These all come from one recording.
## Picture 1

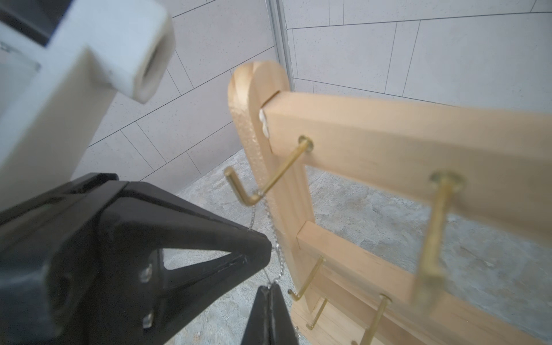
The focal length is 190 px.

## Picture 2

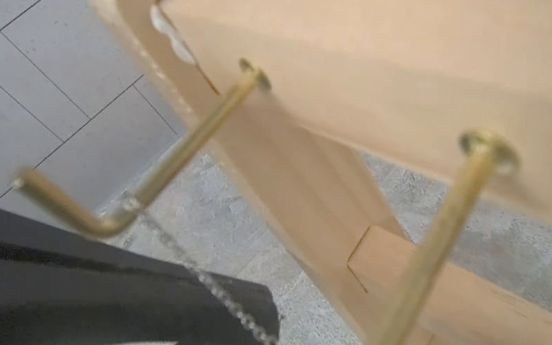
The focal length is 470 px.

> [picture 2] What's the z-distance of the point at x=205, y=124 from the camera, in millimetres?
around 75 mm
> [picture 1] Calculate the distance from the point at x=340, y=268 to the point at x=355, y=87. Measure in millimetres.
around 474 mm
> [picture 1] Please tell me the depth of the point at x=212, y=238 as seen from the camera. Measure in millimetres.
around 91 mm
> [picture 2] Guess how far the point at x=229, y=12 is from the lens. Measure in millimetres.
around 71 mm
